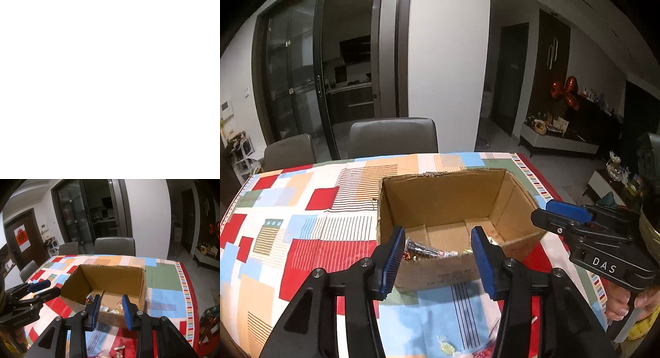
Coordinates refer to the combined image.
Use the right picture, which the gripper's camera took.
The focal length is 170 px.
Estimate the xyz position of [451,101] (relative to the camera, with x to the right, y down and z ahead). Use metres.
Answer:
(0.104, -0.681, 1.220)

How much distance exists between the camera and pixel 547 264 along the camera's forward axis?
300 mm

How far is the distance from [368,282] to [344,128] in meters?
3.355

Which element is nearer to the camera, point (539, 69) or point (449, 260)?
point (449, 260)

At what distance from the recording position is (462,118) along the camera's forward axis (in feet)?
4.367

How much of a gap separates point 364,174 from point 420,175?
32.7 cm

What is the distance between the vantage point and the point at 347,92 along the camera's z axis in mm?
2513

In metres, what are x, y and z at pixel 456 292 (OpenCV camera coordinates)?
(0.034, 0.194, 0.268)

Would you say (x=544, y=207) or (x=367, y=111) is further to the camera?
(x=367, y=111)

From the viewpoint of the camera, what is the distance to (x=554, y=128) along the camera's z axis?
6.444ft

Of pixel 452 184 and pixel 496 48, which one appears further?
pixel 496 48

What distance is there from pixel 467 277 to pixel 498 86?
354.5 centimetres

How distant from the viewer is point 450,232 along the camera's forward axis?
36.3 centimetres

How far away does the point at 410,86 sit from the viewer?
1.090 m

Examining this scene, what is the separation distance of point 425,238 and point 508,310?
12.05 inches

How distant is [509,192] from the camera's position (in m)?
0.305

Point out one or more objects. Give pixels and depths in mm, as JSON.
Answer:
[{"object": "open cardboard box", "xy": [445, 198], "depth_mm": 320}, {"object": "dark packet", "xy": [423, 249], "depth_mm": 299}]

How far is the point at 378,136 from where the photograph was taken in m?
0.636
